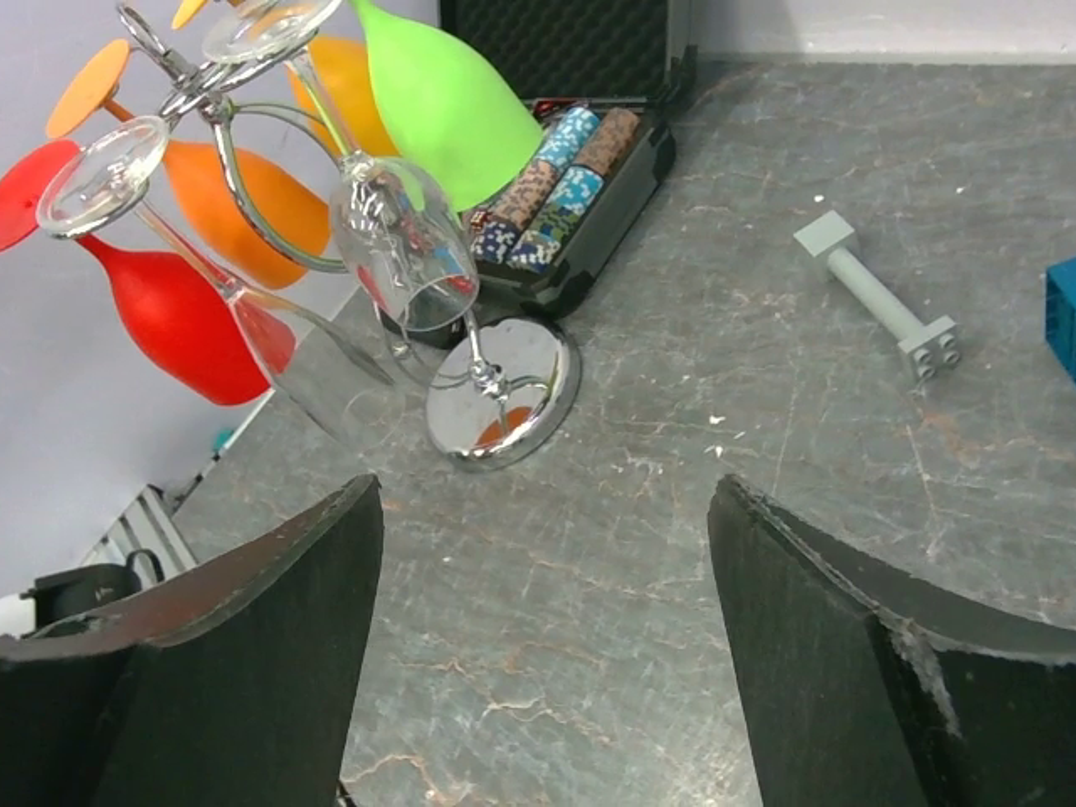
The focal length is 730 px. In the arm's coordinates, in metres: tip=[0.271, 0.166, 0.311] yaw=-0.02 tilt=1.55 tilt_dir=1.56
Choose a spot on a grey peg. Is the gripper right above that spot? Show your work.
Grey peg: at (826, 239)
Going straight down, the gripper lands at: (835, 766)
Error right in the image ≈ 0.076 m
Error up in the image ≈ 0.315 m
Image right, in the arm's axes = (cos(yaw), sin(yaw)) = (cos(-0.02), sin(-0.02)) = (1.000, -0.020)
Image up, in the arm's axes = (-sin(yaw), cos(yaw)) = (0.020, 1.000)
Move = error right × image right + error up × image up = 0.076 × (1.000, -0.020) + 0.315 × (0.020, 1.000) = (0.082, 0.313) m
Goal = tip + move = (0.271, 0.166) + (0.082, 0.313) = (0.353, 0.479) m
Distance to move = √(0.082² + 0.313²) = 0.324 m
Lined up (within 0.02 m)? 0.324 ≥ 0.02, so no
